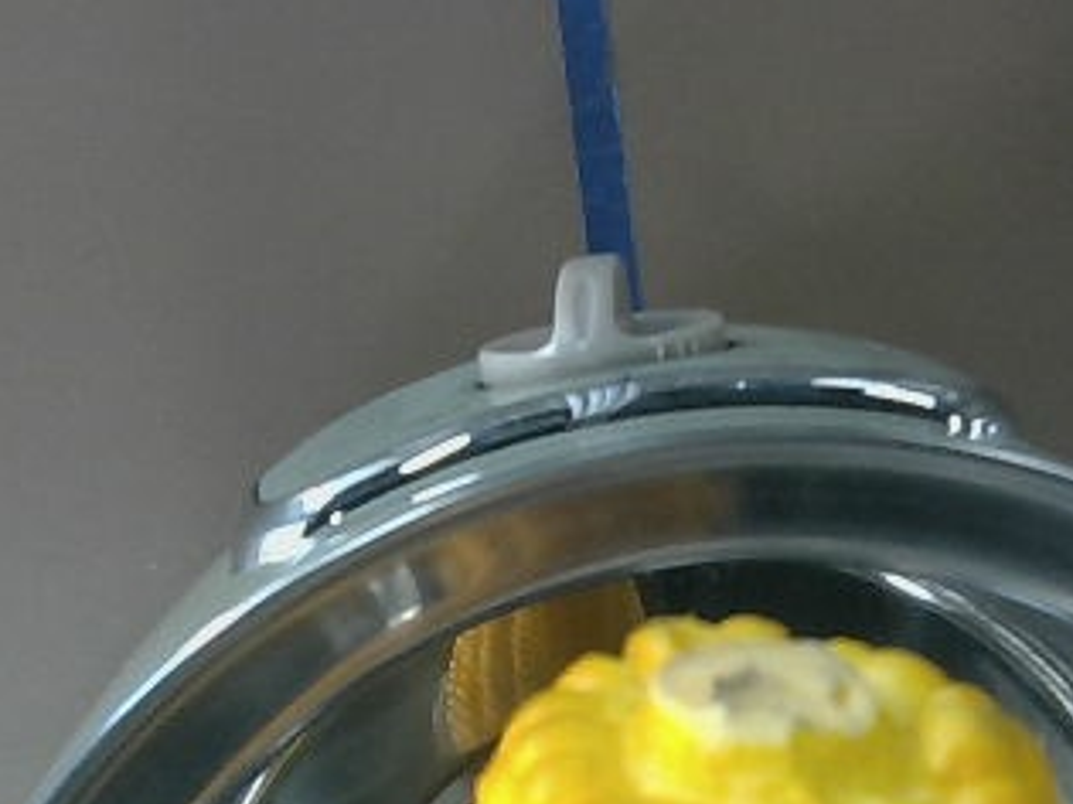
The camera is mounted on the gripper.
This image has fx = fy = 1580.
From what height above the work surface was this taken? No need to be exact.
Roughly 0.33 metres.
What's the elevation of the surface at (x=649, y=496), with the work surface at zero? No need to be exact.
Roughly 0.13 metres.
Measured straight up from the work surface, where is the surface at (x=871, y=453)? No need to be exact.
Roughly 0.13 metres.
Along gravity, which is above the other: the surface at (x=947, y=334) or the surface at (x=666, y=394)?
The surface at (x=666, y=394).
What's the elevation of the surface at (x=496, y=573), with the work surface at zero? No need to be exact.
Roughly 0.12 metres.
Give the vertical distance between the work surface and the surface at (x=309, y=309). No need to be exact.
Roughly 0.00 metres.
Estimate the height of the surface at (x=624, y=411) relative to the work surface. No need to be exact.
Roughly 0.12 metres.
